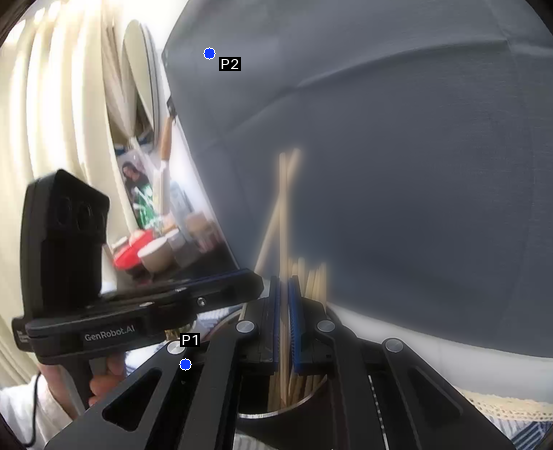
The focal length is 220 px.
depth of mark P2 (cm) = 26.8
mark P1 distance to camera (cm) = 6.3
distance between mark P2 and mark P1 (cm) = 39.2
